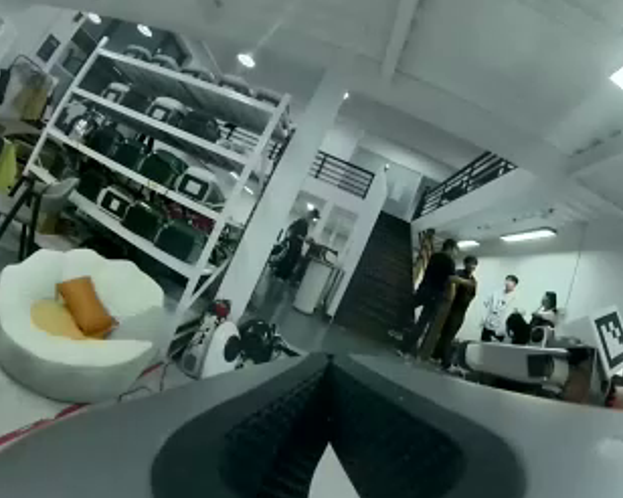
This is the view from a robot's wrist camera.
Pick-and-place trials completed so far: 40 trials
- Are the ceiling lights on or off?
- They are on.
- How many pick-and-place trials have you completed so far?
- I have completed 40 trials so far.
- distance from camera to the point at pixel (69, 351), in feet?
- 3.5 ft
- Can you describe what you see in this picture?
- A tilted view of a white-walled indoor space shows a tall white rack of machines, a round white seat, a dark staircase and several people standing or sitting in the background.
- Is it point (243, 164) or point (138, 359) that's farther from the camera?
- Point (243, 164)
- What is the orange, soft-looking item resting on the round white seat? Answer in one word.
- Cushion
